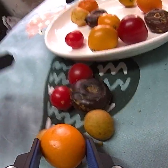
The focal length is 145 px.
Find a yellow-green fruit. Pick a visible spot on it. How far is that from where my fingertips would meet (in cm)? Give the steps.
Where the fingertips would meet: pixel (65, 145), depth ≈ 12.9 cm
Yellow-green fruit: pixel (99, 124), depth ≈ 11.8 cm
Forward = object depth - fingertip depth = 11.8 - 12.9 = -1.1 cm
Right of the fingertips ≈ 2.8 cm
Down from the fingertips ≈ -2.1 cm
Straight-line distance = sqrt(forward^2 + right^2 + down^2) = sqrt((-1.1)^2 + 2.8^2 + (-2.1)^2) = 3.7 cm
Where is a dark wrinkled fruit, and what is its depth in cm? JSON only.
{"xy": [91, 94], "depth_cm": 14.0}
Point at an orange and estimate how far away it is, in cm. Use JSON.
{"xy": [63, 146], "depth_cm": 10.5}
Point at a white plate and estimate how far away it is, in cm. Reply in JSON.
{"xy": [57, 39], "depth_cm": 24.5}
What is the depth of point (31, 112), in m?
0.206
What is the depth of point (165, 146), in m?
0.095
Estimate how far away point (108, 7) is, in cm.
24.9
